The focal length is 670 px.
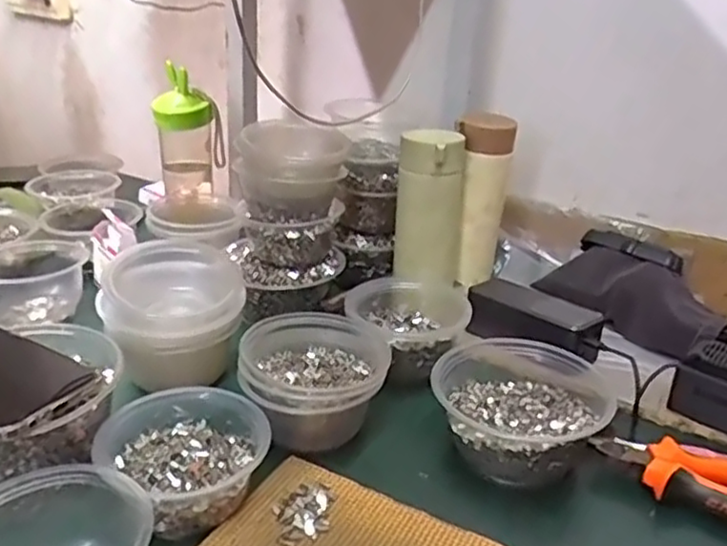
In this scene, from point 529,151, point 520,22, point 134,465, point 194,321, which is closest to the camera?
point 134,465

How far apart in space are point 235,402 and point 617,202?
1.940ft

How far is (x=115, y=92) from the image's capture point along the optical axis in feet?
3.92

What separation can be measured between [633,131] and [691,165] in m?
0.08

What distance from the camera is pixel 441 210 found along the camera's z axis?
67.6 centimetres

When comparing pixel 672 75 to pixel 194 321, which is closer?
pixel 194 321

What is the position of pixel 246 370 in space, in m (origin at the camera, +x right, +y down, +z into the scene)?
(-0.087, 0.073, 0.504)

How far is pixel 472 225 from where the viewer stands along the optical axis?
720 mm

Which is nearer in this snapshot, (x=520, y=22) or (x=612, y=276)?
(x=612, y=276)

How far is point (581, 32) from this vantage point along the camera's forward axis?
74.5 centimetres

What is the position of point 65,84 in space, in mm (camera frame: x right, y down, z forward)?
(-559, -354, 1264)

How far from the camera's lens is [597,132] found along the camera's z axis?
815 millimetres

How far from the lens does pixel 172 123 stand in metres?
0.83

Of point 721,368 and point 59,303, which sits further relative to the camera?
point 59,303

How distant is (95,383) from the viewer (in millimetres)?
453

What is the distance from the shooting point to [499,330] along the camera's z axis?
0.67 metres

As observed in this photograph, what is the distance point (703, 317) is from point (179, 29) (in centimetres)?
82.8

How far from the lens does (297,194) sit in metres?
0.66

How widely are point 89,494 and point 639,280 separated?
51.6 cm

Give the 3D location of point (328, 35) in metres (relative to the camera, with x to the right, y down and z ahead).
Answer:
(-0.048, -0.325, 0.924)

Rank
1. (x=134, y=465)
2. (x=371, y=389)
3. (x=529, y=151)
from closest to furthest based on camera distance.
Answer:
(x=134, y=465) < (x=371, y=389) < (x=529, y=151)

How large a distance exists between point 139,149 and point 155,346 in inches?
30.48

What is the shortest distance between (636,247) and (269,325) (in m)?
0.41
